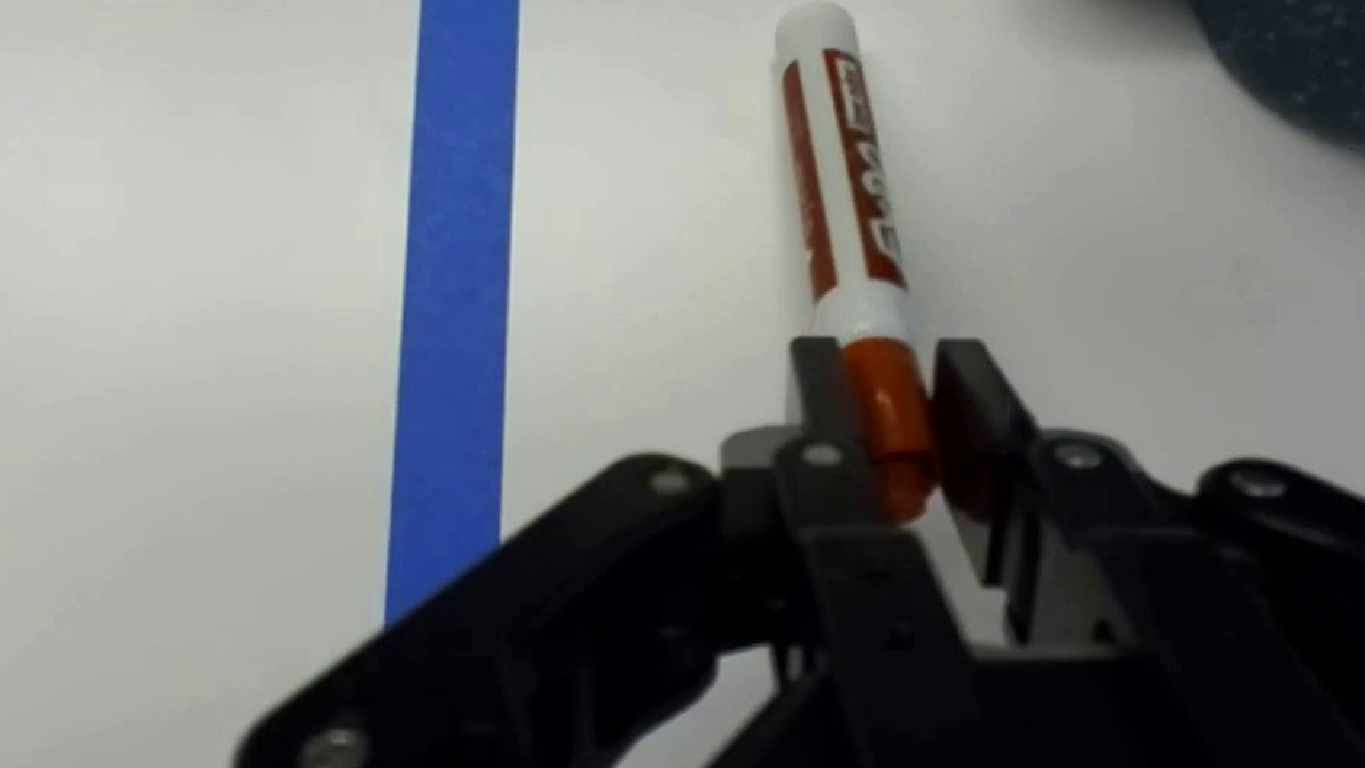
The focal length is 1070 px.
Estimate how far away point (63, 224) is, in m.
0.248
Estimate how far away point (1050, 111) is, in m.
0.244
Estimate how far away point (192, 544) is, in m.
0.232
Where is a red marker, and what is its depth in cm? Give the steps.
Position in the image: (846, 181)
Opposite edges: (807, 273), (898, 256)
Size in pixels = sqrt((898 - 807)^2 + (273 - 256)^2) = 93 px
True size: about 1.6 cm
Depth = focal length * true size / size in pixels = 1070 * 1.6 / 93 = 18.4 cm
